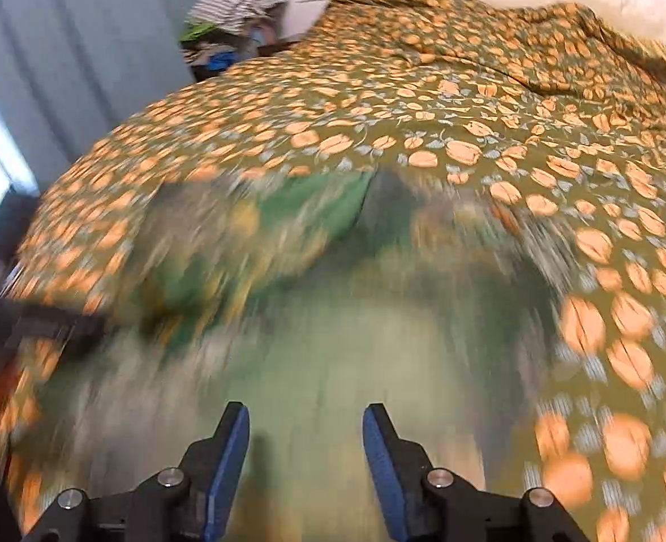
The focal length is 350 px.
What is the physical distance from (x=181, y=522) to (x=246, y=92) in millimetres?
979

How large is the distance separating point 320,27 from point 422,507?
1.789 meters

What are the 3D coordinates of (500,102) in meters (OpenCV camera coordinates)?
(0.369, -0.378, 0.636)

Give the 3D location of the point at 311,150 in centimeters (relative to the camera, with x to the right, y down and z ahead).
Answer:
(-2.8, -17.5, 48.1)

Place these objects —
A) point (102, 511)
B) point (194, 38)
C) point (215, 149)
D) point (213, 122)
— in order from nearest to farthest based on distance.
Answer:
point (102, 511) < point (215, 149) < point (213, 122) < point (194, 38)

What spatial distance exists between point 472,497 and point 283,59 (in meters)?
1.407

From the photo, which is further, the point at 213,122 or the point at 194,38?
the point at 194,38

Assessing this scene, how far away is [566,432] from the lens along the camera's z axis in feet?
0.598

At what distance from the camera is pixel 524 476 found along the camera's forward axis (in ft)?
0.553

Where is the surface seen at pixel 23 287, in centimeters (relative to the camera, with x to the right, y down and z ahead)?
(-51.0, 0.8, 40.7)

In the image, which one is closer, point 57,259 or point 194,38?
point 57,259

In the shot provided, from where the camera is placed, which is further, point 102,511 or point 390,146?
point 390,146

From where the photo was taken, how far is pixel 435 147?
0.452 metres

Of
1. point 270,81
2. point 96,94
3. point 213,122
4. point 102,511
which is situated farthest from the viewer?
point 96,94

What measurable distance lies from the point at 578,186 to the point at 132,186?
70.6 centimetres

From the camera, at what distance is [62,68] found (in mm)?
1095

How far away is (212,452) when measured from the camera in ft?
0.265

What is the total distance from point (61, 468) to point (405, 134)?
1.902ft

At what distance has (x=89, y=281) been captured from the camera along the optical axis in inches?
14.57

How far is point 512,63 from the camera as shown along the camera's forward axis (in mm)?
812

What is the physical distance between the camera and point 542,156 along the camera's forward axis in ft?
1.347

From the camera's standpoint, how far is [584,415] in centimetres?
18.1

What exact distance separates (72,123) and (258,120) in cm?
140.3
